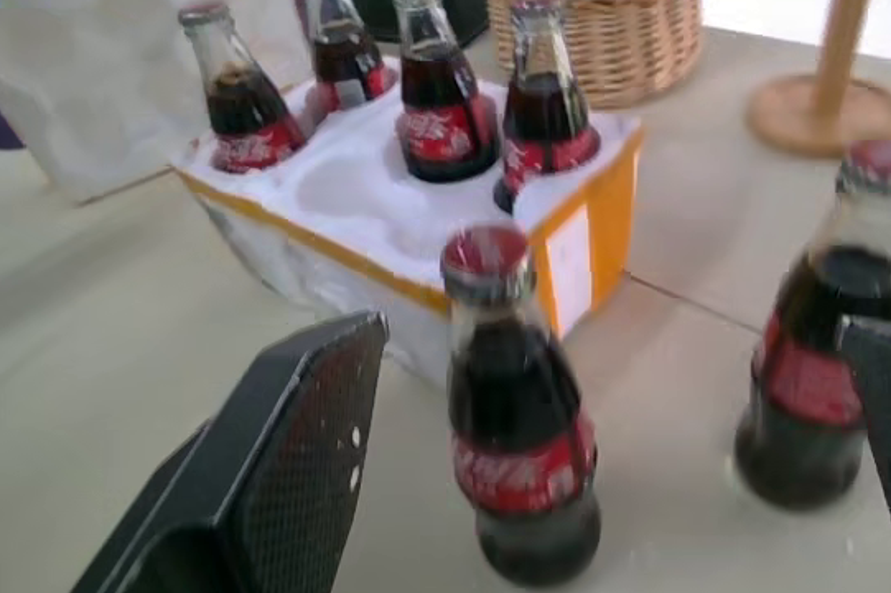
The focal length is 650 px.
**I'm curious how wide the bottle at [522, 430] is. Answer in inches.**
1.8in

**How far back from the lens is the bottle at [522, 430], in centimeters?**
21.9cm

